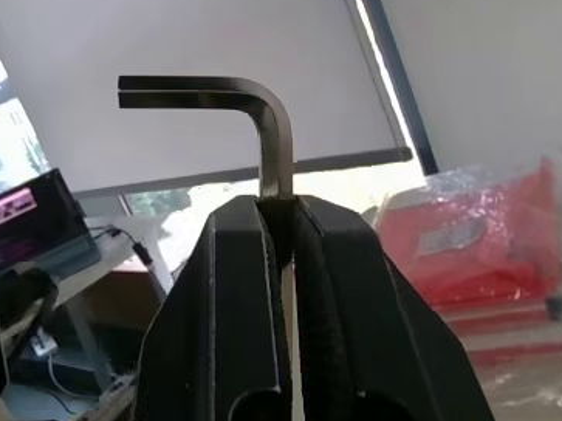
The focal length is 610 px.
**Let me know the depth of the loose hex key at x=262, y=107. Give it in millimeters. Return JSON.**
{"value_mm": 104}

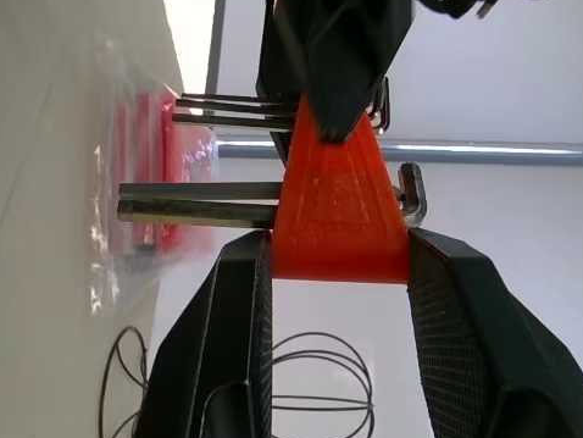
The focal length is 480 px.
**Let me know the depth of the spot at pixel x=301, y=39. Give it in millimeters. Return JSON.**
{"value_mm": 88}

